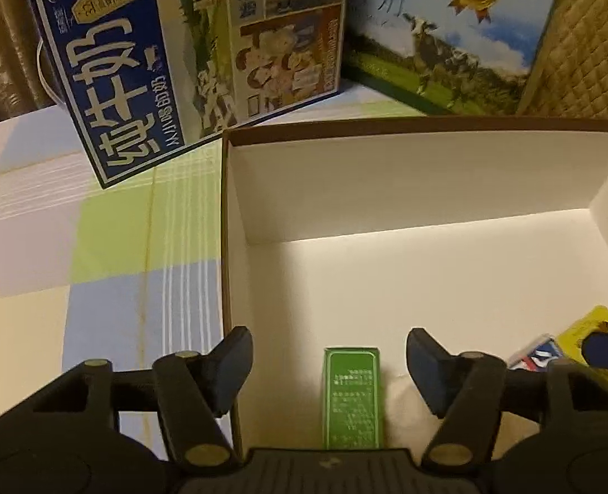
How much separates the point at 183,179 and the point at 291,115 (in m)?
0.137

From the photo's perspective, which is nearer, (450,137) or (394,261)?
(450,137)

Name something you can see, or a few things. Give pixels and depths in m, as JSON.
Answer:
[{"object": "matt white card box", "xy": [452, 194], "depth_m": 0.307}, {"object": "woven checked cloth", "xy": [33, 243], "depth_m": 0.330}]

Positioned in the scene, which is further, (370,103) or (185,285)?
(370,103)

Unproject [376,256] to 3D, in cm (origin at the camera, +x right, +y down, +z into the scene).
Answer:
(5.7, 0.7, 32.3)

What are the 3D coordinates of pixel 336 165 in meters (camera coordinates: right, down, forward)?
(0.021, -0.053, 0.268)

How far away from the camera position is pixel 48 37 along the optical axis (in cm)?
23.2

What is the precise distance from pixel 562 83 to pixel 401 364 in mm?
524

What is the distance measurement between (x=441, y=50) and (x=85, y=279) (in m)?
0.390

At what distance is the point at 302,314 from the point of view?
0.294m

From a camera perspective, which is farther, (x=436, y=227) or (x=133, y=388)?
(x=436, y=227)

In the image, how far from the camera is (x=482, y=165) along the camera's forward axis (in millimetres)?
283

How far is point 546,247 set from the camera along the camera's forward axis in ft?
1.071

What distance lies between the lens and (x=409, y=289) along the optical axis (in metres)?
0.306

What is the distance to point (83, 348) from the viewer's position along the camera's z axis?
0.276 metres

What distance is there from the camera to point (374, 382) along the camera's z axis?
20.9 cm

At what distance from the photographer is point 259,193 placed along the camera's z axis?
0.924ft

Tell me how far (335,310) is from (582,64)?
1.857ft
